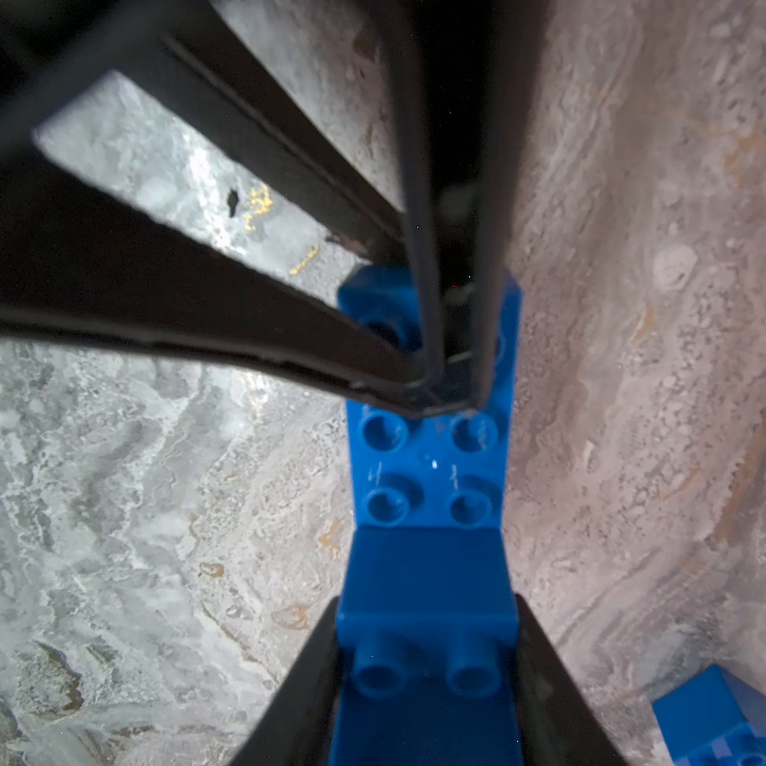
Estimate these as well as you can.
Guess how far the blue square lego brick near (720, 724) is from the lens. Use cm.
15.0
Which way must you shift to be aligned with the blue square lego brick near (720, 724): left or right?
right
For the blue square lego brick near (720, 724), give the up-or-down offset from the gripper's boresight in the wrist image. Use cm.
down 8.1
